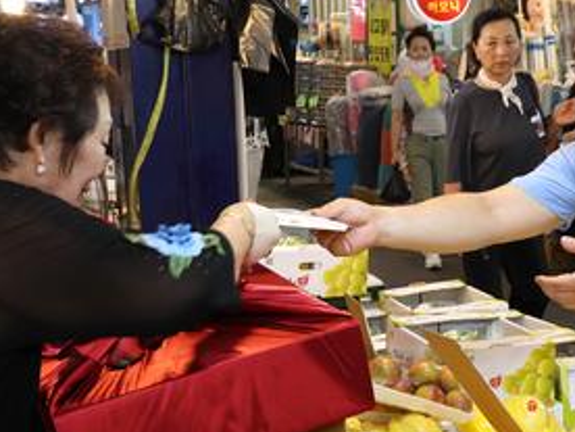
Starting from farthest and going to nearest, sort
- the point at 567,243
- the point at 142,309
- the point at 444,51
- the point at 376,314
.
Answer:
the point at 444,51 > the point at 376,314 > the point at 567,243 > the point at 142,309

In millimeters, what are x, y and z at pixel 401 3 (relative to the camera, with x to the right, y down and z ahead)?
(1235, -2290, 12754)

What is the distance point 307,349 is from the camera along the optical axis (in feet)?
6.19

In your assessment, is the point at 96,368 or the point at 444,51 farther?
the point at 444,51

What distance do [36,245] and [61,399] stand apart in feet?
0.97

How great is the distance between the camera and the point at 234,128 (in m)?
4.62

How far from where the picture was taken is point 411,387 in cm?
317

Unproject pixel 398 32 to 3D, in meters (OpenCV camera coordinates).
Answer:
(1.22, -1.99, 12.80)

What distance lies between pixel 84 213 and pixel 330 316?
17.9 inches

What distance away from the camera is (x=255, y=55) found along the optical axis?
4.58m

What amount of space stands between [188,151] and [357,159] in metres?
8.24

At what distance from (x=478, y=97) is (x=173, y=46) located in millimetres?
2499

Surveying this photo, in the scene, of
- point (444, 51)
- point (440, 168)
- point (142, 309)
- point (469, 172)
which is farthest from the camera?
point (444, 51)

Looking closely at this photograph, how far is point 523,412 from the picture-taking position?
96.6 inches

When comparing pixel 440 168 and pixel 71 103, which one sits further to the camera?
pixel 440 168

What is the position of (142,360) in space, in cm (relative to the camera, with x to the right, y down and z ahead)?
(-24, 24, 192)

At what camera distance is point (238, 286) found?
1851mm

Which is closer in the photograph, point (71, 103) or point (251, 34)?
point (71, 103)

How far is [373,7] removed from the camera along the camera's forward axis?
13237 millimetres

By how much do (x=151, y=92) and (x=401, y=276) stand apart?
5332 mm

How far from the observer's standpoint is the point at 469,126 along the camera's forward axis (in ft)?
21.1

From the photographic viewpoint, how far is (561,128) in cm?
743

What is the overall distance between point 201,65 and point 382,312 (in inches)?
45.5
